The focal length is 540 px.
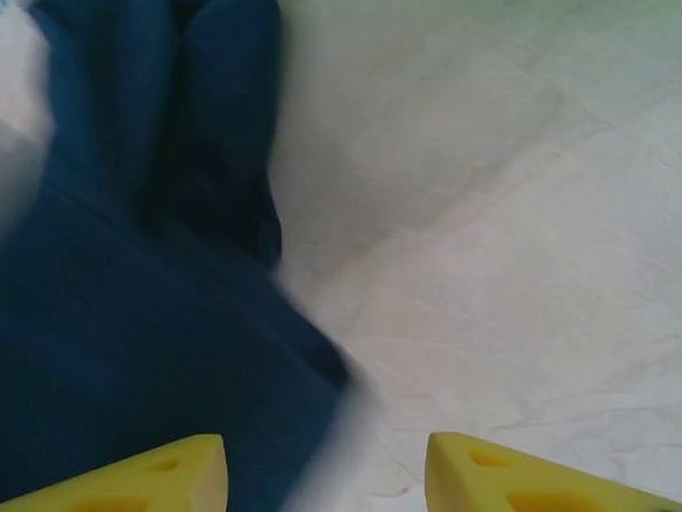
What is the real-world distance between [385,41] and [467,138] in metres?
0.071

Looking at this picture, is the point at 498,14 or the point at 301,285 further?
the point at 301,285

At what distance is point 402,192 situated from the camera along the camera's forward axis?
281 millimetres

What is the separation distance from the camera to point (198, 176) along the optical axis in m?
0.312

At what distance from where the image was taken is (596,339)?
0.235 m

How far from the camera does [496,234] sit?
25.6 cm

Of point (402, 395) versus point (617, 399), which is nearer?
point (617, 399)

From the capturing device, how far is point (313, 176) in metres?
0.308

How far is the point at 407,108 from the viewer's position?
27.9 centimetres

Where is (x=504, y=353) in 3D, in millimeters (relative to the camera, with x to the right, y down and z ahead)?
(77, 46, 255)

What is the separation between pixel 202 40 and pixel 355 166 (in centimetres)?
12.0

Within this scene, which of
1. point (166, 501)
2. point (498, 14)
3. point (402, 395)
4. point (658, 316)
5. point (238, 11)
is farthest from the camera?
point (238, 11)

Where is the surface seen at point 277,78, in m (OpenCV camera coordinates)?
(-0.039, -0.107, 0.321)

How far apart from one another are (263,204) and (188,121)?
65 mm

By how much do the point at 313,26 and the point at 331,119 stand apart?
0.185 feet

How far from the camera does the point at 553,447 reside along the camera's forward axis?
24.4cm

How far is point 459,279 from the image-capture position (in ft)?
0.872
